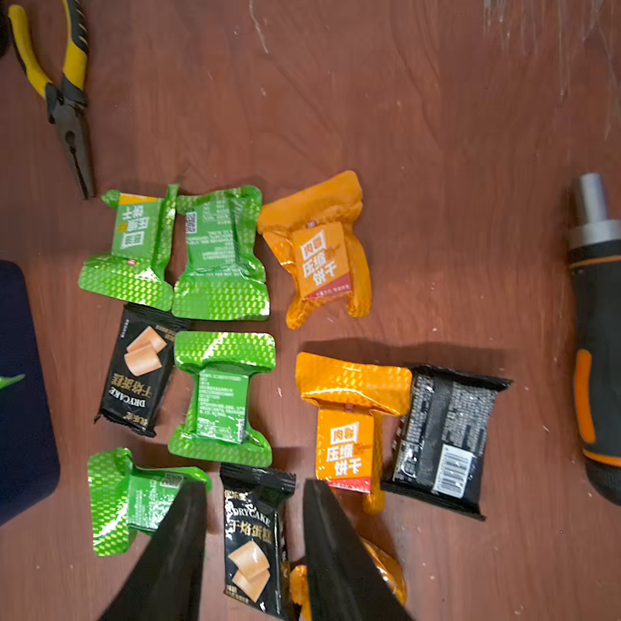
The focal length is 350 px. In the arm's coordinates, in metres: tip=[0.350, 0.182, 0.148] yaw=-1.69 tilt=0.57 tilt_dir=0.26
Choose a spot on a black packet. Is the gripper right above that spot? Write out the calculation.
Black packet: pixel (253, 542)
Spot straight below the gripper: (310, 404)
Gap right in the picture ≈ -0.033 m
Gap up in the picture ≈ -0.076 m
Picture right, in the arm's axes = (cos(yaw), sin(yaw)) = (cos(-1.69), sin(-1.69)) = (-0.119, -0.993)
Picture up, in the arm's axes = (-sin(yaw), cos(yaw)) = (0.993, -0.119)
Move = gap right × picture right + gap up × picture up = -0.033 × (-0.119, -0.993) + (-0.076) × (0.993, -0.119) = (-0.072, 0.042) m
Target = tip + move = (0.350, 0.182) + (-0.072, 0.042) = (0.278, 0.224) m
Length of the move = √((-0.072)² + 0.042²) = 0.083 m
Lined up (within 0.02 m)? 0.083 ≥ 0.02, so no
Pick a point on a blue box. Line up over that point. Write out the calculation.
Blue box: pixel (21, 435)
Spot straight below the gripper: (310, 404)
Gap right in the picture ≈ -0.203 m
Gap up in the picture ≈ -0.026 m
Picture right, in the arm's axes = (cos(yaw), sin(yaw)) = (cos(-1.69), sin(-1.69)) = (-0.119, -0.993)
Picture up, in the arm's axes = (-sin(yaw), cos(yaw)) = (0.993, -0.119)
Move = gap right × picture right + gap up × picture up = -0.203 × (-0.119, -0.993) + (-0.026) × (0.993, -0.119) = (-0.002, 0.205) m
Target = tip + move = (0.350, 0.182) + (-0.002, 0.205) = (0.348, 0.387) m
Length of the move = √((-0.002)² + 0.205²) = 0.205 m
Already lined up (within 0.02 m)? 0.205 ≥ 0.02, so no
